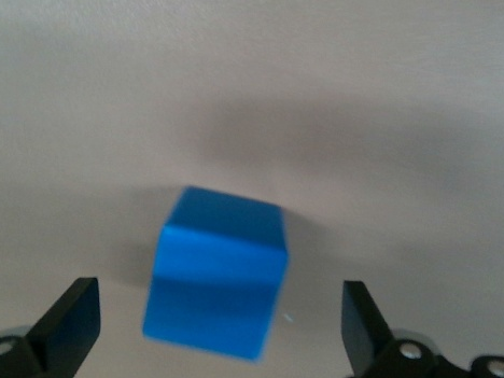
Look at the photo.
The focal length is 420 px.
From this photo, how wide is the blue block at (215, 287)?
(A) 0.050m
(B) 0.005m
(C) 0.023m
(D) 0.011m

A

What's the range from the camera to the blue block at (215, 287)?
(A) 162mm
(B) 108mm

A

